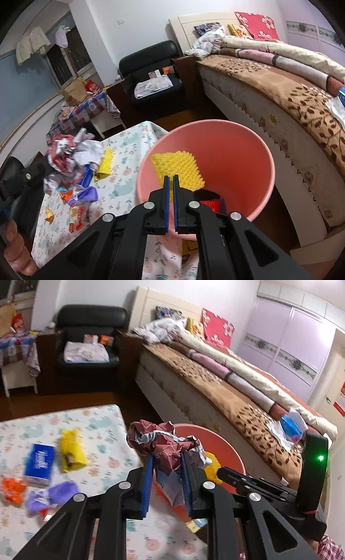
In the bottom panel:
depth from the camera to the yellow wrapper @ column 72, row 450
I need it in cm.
About 23.3 cm from the camera.
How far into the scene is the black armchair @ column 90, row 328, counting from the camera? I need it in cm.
Approximately 118.1 cm.
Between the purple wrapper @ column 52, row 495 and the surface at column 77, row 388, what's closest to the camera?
The purple wrapper @ column 52, row 495, by the look of it.
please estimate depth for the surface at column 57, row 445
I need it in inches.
About 9.8 in.
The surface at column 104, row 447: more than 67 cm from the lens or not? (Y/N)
N.
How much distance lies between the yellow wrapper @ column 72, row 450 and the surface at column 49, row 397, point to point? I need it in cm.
They're about 116.2 cm apart.
